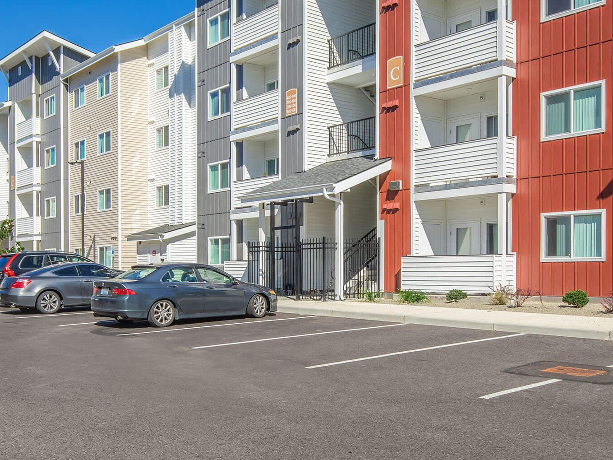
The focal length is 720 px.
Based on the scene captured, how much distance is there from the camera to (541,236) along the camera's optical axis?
19.2 meters

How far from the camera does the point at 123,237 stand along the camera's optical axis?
39.5 metres

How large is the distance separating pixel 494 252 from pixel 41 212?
124 ft

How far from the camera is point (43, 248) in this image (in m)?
49.8

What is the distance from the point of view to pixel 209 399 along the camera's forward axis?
8012 millimetres

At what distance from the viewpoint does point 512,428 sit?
260 inches

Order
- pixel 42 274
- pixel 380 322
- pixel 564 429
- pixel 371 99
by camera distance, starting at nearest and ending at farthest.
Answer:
pixel 564 429 → pixel 380 322 → pixel 42 274 → pixel 371 99

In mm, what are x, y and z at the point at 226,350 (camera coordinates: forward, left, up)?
(12107, 1347, -2024)

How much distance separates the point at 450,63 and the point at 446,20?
2.85 m

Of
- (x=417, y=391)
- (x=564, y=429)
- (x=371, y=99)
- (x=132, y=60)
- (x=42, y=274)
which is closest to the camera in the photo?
(x=564, y=429)

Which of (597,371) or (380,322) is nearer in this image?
(597,371)

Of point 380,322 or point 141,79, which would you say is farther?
point 141,79

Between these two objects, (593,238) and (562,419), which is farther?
(593,238)

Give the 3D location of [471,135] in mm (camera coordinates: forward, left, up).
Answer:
(22591, -5157, 2962)

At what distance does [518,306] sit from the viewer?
702 inches

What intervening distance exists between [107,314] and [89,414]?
29.2 feet

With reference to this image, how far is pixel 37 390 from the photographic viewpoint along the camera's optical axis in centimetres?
868

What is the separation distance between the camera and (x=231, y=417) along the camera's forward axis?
7.11m

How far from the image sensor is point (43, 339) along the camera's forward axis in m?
14.3

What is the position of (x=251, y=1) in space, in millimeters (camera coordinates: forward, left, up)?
(31061, 2345, 9747)

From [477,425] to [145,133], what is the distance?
3649 centimetres

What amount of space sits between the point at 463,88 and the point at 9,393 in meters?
16.7

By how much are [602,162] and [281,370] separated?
11.8m
